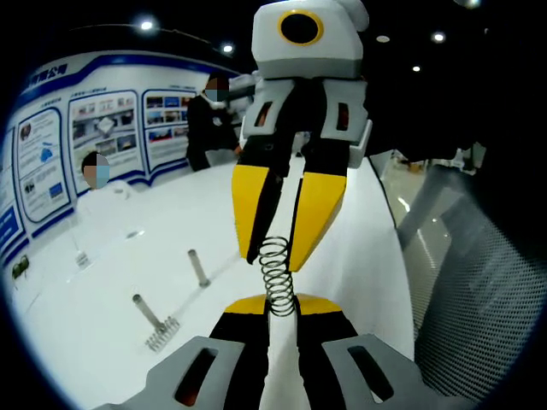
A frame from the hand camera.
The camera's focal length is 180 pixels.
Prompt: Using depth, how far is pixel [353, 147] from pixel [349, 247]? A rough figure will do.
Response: 24 centimetres.

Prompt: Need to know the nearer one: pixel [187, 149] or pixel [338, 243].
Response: Pixel [338, 243].

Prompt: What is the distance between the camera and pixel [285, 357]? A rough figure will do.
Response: 13 centimetres.

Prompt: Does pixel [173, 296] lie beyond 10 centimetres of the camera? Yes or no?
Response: Yes.

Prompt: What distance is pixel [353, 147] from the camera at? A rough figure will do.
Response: 8 centimetres.

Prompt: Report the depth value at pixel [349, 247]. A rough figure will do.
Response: 29 centimetres.

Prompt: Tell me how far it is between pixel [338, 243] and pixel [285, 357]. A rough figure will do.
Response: 21 centimetres.

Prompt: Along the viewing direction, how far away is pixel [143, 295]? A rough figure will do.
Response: 19 centimetres.

